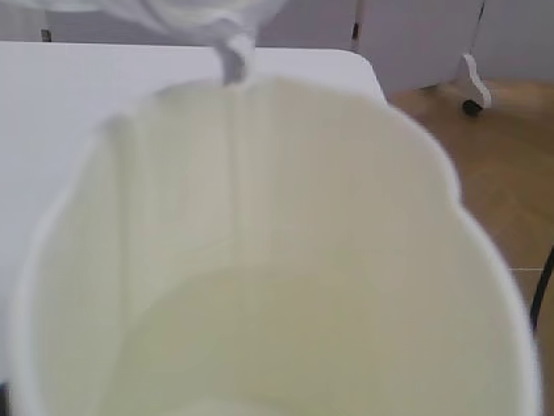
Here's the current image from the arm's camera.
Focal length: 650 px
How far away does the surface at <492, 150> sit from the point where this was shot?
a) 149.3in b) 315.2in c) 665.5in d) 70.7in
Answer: d
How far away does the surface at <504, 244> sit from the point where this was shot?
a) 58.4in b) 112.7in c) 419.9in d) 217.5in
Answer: a
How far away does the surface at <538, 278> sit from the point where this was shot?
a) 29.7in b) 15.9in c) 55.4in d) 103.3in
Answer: c
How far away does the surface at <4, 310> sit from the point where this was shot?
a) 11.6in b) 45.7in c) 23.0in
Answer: a
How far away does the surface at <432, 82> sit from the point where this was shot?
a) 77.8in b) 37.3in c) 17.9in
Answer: a
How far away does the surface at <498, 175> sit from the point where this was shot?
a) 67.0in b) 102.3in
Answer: a
